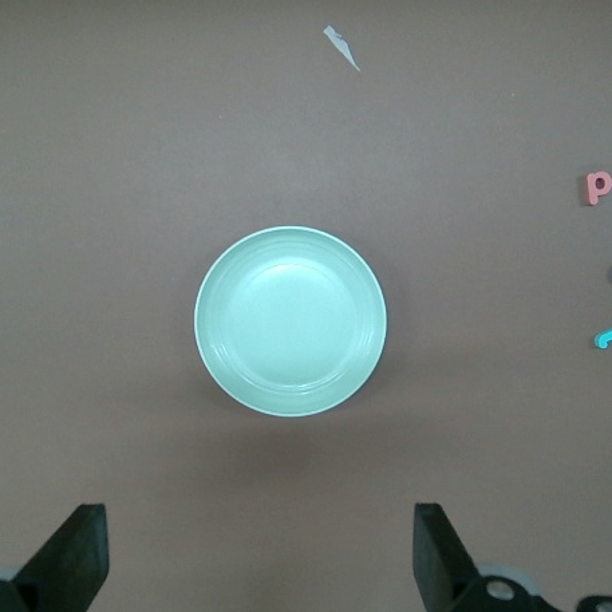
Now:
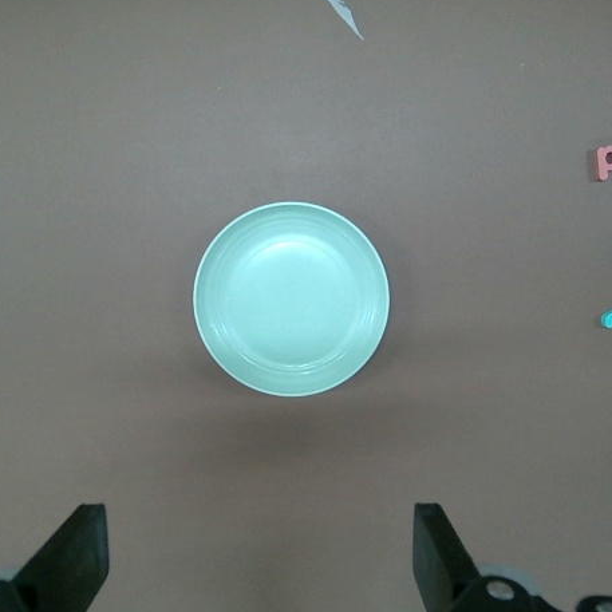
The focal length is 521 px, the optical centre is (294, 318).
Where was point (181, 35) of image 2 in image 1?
[184, 67]
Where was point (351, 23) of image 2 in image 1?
[348, 55]
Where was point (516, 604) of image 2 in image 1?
on the gripper
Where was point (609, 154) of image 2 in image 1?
[599, 180]
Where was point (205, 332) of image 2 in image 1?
[206, 353]
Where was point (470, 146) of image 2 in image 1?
[464, 172]
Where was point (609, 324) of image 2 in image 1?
[603, 345]
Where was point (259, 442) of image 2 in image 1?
[258, 462]
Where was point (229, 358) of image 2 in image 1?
[229, 378]
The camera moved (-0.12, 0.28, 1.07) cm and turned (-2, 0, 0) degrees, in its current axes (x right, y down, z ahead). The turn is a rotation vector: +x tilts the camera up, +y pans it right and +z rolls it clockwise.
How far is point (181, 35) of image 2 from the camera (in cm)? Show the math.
In image 1: (184, 67)
Lens distortion: small
With the camera's turn undone = (184, 67) rotated by (2, 0, 0) degrees = (182, 44)
Shift in y = 44 − 35 = 9 px, too small to triangulate
Estimated depth ≈ 50.6 cm
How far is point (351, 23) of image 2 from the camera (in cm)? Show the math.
In image 1: (348, 55)
Lens distortion: small
With the camera's turn undone = (348, 55) rotated by (2, 0, 0) degrees = (349, 32)
Shift in y = 32 − 23 = 9 px, too small to triangulate
Estimated depth ≈ 50.2 cm
